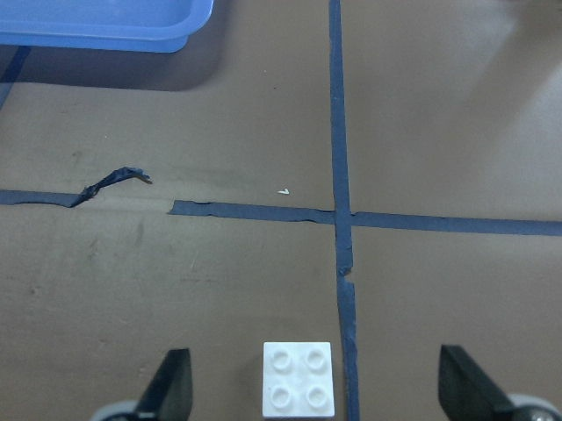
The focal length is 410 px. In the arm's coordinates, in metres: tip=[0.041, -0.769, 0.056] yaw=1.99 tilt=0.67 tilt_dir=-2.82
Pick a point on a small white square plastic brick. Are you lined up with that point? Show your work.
Small white square plastic brick: at (297, 367)
Going straight down, the gripper lands at: (304, 371)
Gap right in the image ≈ -0.003 m
Gap up in the image ≈ 0.001 m
Image right, in the arm's axes = (cos(yaw), sin(yaw)) = (cos(1.99), sin(1.99)) = (-0.407, 0.913)
Image up, in the arm's axes = (-sin(yaw), cos(yaw)) = (-0.913, -0.407)
Move = gap right × image right + gap up × image up = -0.003 × (-0.407, 0.913) + 0.001 × (-0.913, -0.407) = (0.000, -0.003) m
Target = tip + move = (0.041, -0.769) + (0.000, -0.003) = (0.041, -0.772) m
Distance to move = √(0.000² + (-0.003)²) = 0.003 m
Lined up (within 0.02 m)? 0.003 < 0.02, so yes
